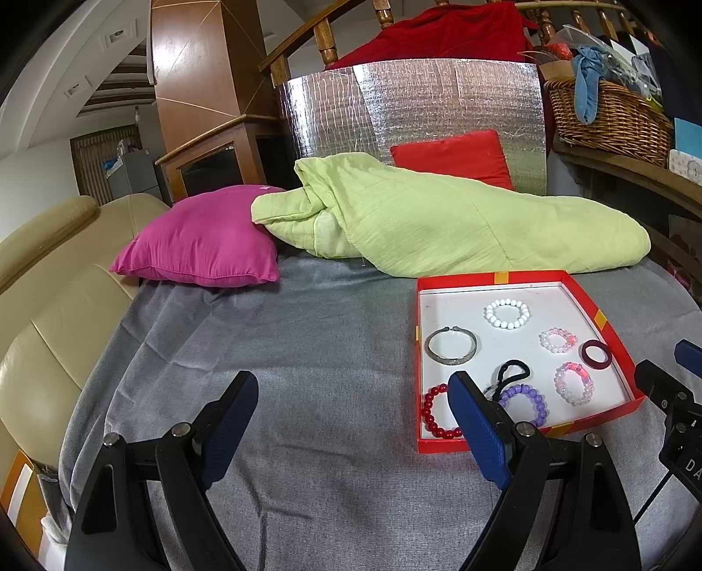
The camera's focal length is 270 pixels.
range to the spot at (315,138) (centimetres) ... 89.4
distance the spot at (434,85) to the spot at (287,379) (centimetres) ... 103.0
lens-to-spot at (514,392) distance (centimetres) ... 23.2
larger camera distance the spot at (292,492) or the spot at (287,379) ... spot at (287,379)
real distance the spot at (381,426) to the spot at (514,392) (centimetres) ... 14.5
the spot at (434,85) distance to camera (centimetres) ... 70.5
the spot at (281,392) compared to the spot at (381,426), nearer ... spot at (381,426)
